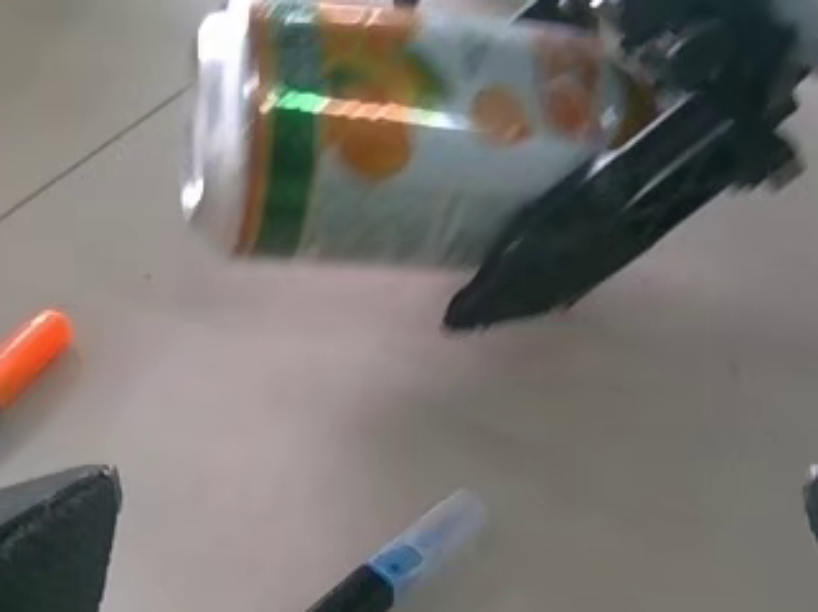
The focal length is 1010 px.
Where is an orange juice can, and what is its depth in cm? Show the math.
Pixel: (364, 133)
Endpoints: (193, 115), (592, 157)
Size in the image = sqrt((592 - 193)^2 + (157 - 115)^2) = 401 px
True size ≈ 9.1 cm
Distance from the camera = focal length * true size / size in the image = 1010 * 9.1 / 401 = 22.9 cm
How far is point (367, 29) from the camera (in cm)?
22.3
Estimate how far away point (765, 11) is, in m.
0.214
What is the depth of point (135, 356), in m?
0.267
